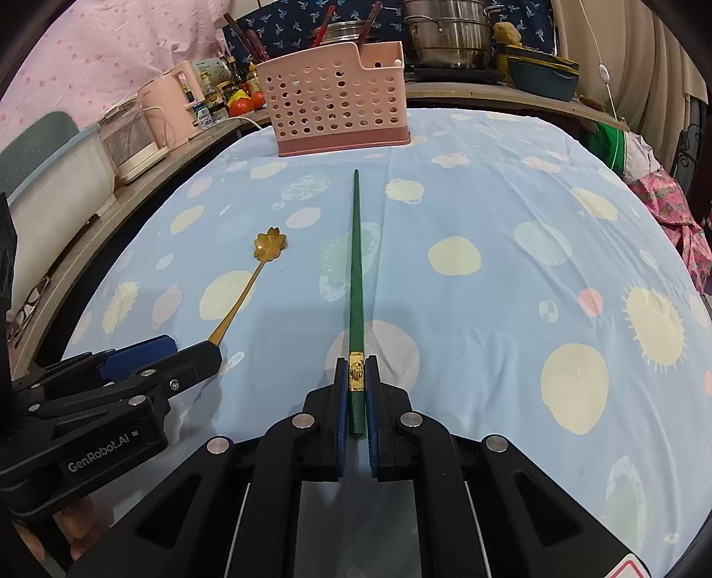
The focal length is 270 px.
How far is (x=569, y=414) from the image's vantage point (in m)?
0.09

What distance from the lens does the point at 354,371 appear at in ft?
0.39

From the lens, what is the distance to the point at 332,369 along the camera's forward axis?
0.13m

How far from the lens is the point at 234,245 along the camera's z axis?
0.22m

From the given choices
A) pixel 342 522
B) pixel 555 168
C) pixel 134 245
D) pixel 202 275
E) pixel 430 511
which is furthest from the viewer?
pixel 134 245

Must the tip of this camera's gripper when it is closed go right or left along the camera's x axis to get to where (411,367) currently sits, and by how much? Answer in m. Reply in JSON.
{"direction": "right", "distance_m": 0.024}

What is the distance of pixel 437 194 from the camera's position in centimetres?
21.2

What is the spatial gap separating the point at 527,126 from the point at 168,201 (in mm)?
615

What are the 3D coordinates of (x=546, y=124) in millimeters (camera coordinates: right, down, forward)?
(366, -340, 361)

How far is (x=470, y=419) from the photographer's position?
0.341 feet

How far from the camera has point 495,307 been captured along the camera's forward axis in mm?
137

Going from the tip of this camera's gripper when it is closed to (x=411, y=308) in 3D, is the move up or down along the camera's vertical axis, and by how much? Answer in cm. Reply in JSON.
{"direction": "up", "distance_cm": 3.1}

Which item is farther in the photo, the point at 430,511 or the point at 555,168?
the point at 555,168

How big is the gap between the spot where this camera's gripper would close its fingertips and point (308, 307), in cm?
5.3

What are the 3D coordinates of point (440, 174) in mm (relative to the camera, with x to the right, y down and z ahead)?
(78, -116, 233)

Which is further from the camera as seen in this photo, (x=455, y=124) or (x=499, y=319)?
(x=455, y=124)

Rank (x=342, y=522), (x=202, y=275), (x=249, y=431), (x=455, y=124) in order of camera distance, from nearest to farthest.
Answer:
(x=342, y=522) → (x=249, y=431) → (x=202, y=275) → (x=455, y=124)

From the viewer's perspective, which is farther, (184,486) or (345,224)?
(345,224)

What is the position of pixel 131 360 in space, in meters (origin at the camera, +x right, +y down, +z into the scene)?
(-0.137, 0.037, 0.121)

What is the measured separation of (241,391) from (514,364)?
5.45 inches

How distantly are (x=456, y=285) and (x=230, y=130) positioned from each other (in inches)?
26.06

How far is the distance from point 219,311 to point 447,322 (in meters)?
0.14

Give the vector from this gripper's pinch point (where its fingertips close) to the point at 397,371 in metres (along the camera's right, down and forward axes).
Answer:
(0.017, -0.002, -0.004)

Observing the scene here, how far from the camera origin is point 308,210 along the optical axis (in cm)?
22.8

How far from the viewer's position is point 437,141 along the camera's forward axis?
0.29 m

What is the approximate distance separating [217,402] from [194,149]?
1.768 ft

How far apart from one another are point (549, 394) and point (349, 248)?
0.15 metres
